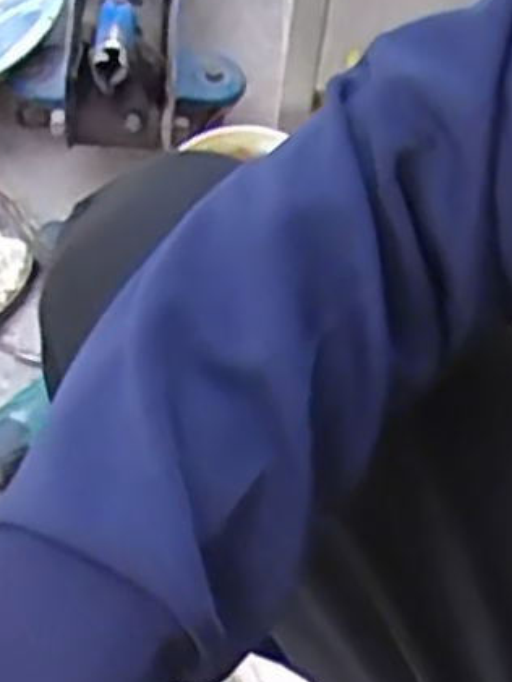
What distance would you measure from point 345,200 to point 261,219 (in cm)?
2.6

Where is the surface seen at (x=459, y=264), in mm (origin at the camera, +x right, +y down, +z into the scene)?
(59, -22, 355)

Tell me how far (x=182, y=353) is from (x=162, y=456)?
0.103ft

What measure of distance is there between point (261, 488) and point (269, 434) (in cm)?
1.5

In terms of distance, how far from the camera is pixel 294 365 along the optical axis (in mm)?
340

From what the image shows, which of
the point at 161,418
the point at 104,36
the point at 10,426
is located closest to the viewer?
the point at 161,418

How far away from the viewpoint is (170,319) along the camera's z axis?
1.126ft

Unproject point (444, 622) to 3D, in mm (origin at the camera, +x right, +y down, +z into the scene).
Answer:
(69, 104, 447)

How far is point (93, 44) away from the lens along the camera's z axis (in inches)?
33.98

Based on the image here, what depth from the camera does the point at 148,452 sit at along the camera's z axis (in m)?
0.323

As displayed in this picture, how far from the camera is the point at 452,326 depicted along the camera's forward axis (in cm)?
36.3

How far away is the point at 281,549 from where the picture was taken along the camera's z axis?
1.110 ft

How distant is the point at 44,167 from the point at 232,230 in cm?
58.7

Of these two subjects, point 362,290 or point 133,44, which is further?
point 133,44

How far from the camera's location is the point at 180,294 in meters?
0.347

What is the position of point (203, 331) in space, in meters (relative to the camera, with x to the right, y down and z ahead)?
(-0.015, -0.003, 0.340)

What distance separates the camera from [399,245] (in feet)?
1.166

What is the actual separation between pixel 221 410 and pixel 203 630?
0.194ft

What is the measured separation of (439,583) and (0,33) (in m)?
0.672

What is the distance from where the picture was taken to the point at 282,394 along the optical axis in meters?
0.339

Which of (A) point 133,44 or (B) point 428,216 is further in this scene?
(A) point 133,44

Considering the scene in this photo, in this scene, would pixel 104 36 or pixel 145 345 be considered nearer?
pixel 145 345

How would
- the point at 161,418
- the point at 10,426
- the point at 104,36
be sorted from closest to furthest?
1. the point at 161,418
2. the point at 10,426
3. the point at 104,36
